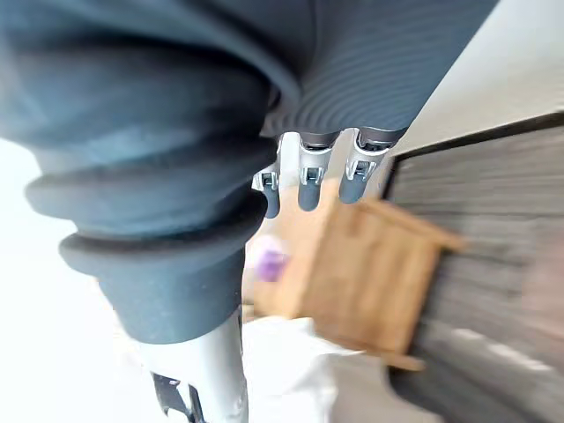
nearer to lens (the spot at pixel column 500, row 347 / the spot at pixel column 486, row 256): the spot at pixel column 500, row 347
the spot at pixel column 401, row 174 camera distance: 37.2 inches
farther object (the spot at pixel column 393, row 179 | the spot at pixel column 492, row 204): the spot at pixel column 393, row 179
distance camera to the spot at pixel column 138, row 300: 2.5 inches
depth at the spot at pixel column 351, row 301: 27.3 inches
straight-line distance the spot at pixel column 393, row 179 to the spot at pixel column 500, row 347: 23.6 inches
